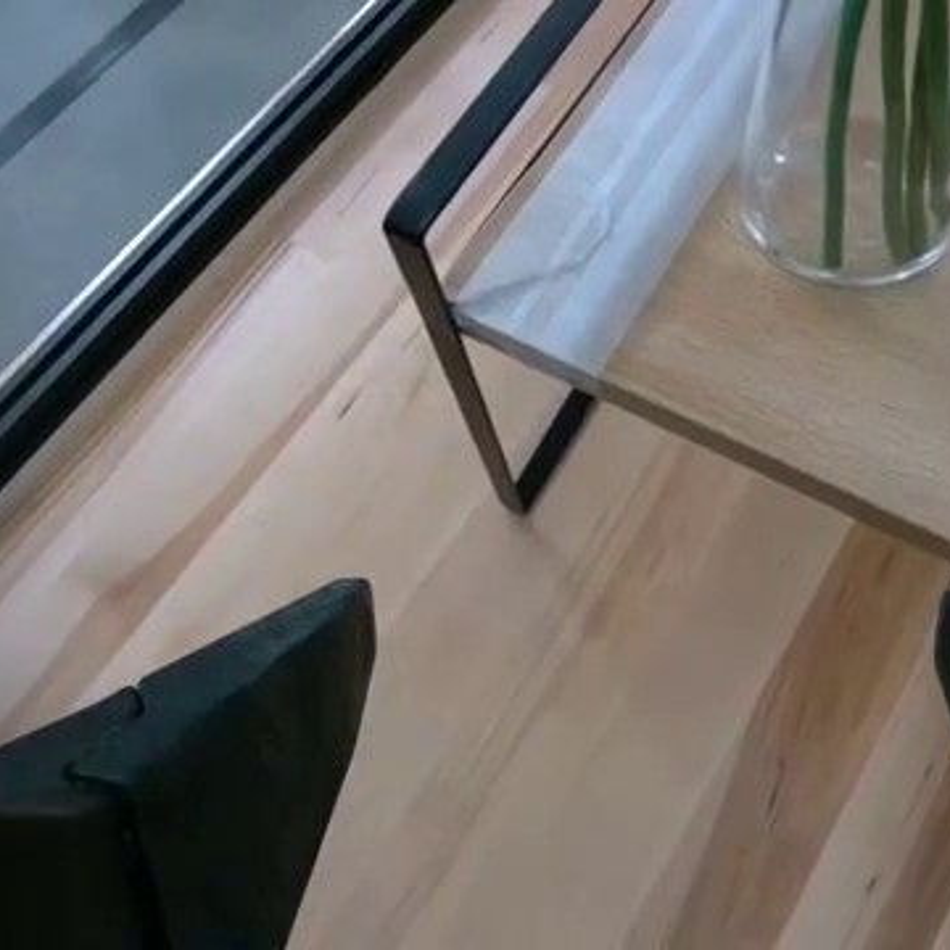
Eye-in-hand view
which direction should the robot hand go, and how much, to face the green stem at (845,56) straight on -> right 4.3 centimeters / up 7.8 centimeters
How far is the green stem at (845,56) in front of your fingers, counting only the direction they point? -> 10.1 centimeters
